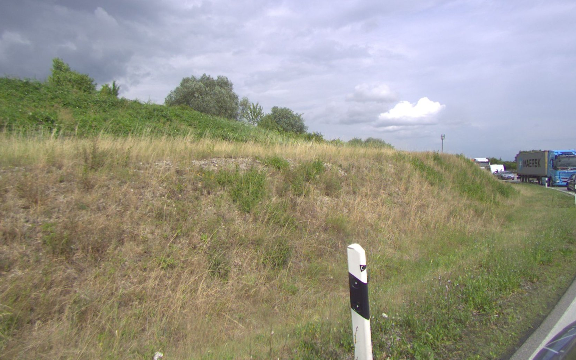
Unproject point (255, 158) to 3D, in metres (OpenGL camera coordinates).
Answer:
(-0.88, 0.58, -9.41)

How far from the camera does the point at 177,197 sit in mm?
6522

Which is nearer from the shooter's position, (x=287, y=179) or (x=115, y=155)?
(x=115, y=155)

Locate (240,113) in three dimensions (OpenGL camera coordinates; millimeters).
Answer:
(-9786, 13216, -70342)

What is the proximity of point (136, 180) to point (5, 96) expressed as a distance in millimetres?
14834

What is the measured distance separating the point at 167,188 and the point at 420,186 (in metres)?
9.90

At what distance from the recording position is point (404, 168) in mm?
14977

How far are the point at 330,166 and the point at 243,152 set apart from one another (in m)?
3.02

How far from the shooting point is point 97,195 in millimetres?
5619

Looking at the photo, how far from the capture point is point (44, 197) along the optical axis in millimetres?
5209

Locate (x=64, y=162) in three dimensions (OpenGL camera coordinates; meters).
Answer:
(-4.01, 0.29, -6.07)

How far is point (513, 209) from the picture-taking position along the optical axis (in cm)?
1574

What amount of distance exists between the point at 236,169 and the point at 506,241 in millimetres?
6712

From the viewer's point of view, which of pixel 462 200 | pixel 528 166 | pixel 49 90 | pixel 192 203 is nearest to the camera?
pixel 192 203

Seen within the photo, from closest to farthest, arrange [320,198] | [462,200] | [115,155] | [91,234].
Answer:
[91,234] < [115,155] < [320,198] < [462,200]

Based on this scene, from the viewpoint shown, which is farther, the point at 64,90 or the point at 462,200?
the point at 64,90

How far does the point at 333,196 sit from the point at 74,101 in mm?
15917

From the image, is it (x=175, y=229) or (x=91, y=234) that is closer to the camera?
(x=91, y=234)

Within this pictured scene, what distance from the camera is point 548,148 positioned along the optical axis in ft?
133

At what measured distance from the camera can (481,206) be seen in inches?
593

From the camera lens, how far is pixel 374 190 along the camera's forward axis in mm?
11044

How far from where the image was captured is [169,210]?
6.05 meters

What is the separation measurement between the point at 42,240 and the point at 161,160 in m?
3.17
